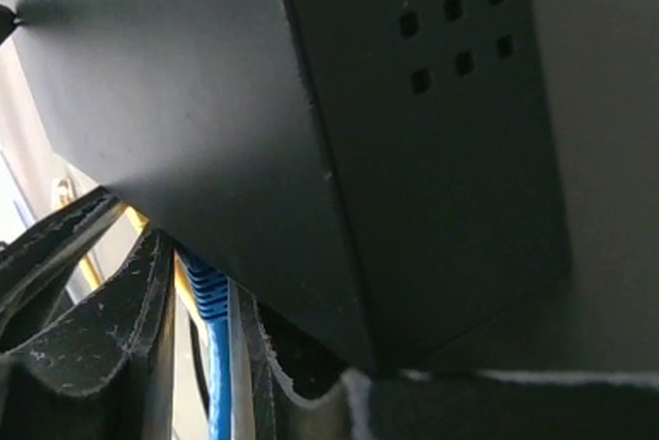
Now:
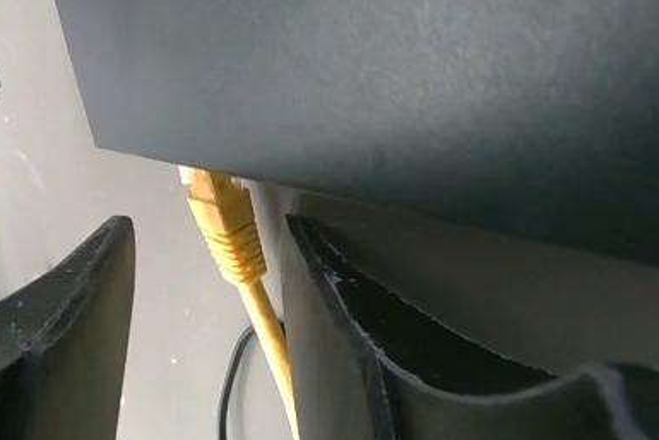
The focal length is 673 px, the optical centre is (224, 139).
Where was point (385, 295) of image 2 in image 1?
on the gripper
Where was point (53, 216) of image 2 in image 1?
hidden
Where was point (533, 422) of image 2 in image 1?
on the gripper
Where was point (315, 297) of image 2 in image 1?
on the gripper
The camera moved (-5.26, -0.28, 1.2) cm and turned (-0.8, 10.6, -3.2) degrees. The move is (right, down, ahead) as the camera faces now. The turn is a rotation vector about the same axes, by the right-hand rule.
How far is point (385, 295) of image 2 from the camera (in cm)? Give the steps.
Match in image 1: it moves with the camera, so can't triangulate
Estimated depth ≈ 9.9 cm
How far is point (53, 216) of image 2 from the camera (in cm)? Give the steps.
Match in image 1: hidden, so can't triangulate
Estimated depth ≈ 31.5 cm
